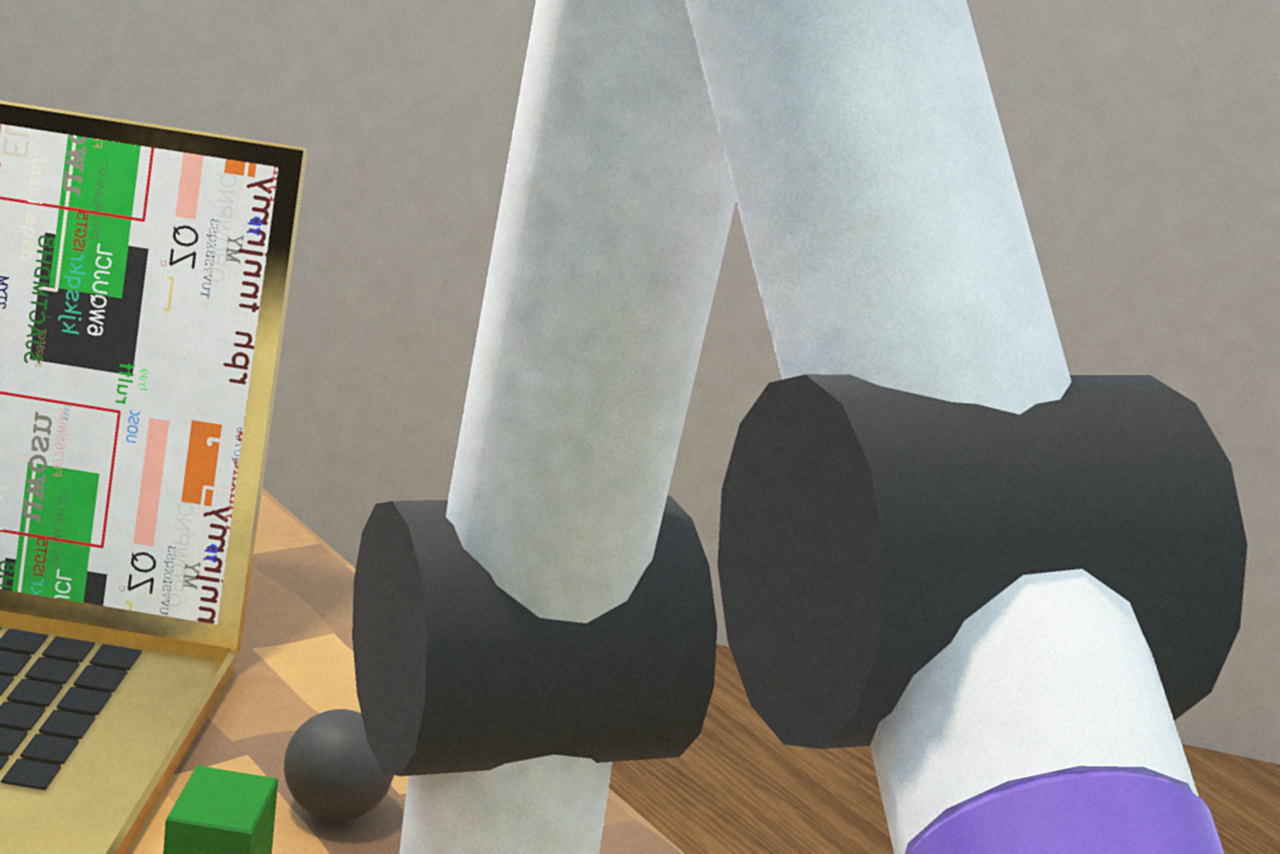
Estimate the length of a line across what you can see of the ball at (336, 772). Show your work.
Actual size ≈ 3.9 cm
Opposite edges: (308, 720), (359, 816)
Apparent size = sqrt((359 - 308)^2 + (816 - 720)^2) = 109 px
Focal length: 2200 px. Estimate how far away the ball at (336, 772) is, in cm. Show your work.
Depth = focal length * actual size / apparent size = 2200 * 3.9 / 109 = 78.7 cm
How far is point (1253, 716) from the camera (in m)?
2.93
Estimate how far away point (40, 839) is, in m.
0.74
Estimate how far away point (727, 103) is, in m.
0.48
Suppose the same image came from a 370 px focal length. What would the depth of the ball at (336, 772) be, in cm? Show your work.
Depth = focal length * actual size / apparent size = 370 * 3.9 / 109 = 13.2 cm
